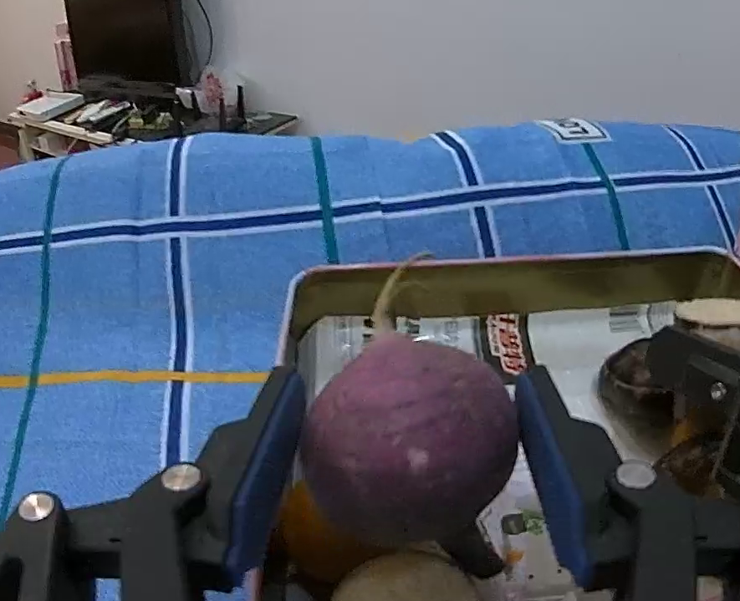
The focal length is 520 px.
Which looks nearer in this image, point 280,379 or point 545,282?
point 280,379

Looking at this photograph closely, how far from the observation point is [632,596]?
52 mm

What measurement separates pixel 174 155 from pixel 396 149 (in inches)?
4.82

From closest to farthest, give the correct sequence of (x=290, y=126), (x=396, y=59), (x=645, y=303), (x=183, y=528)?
(x=183, y=528)
(x=645, y=303)
(x=396, y=59)
(x=290, y=126)

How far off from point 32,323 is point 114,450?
0.313 ft

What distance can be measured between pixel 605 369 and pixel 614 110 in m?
1.02

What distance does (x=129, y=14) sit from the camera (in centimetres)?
144.2

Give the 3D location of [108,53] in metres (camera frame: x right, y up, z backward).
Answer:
(-1.025, 0.907, -1.608)

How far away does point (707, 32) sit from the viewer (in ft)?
2.54

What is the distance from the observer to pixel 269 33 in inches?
53.75

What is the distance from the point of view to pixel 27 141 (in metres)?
1.95

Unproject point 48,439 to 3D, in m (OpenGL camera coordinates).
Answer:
(-0.139, -0.063, -0.185)

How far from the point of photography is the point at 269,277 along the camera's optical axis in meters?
0.24

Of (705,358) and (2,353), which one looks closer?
(705,358)

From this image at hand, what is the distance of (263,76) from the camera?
57.54 inches

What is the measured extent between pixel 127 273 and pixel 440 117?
114.4 cm

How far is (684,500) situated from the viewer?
66mm

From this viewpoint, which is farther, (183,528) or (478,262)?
(478,262)

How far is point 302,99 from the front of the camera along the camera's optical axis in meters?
1.44

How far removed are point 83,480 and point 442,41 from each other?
1.22 metres

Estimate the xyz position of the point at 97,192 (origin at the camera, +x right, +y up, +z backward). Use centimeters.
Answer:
(-15.1, 5.5, -24.9)

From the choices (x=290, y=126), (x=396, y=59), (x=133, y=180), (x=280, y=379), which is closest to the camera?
(x=280, y=379)

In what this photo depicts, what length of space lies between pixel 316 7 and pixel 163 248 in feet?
4.15
